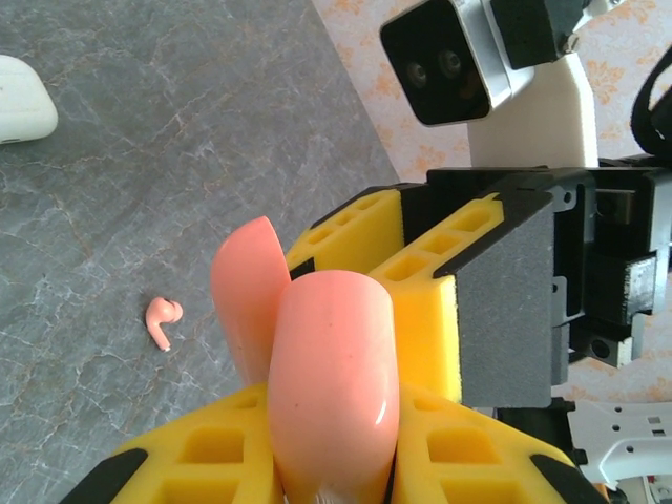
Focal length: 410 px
### The coral-pink charging case located at (334, 379) is how far from the spot at pixel (536, 134)?
A) 5.0in
B) 11.5in
C) 7.6in
A

### What's the depth to the coral-pink charging case located at (334, 379)?
A) 4.0in
B) 1.3in
C) 0.7in
D) 2.2in
D

### Is it the white case located at (21, 100) or the spot at pixel (633, 466) that's farther from the camera?
A) the spot at pixel (633, 466)
B) the white case located at (21, 100)
A

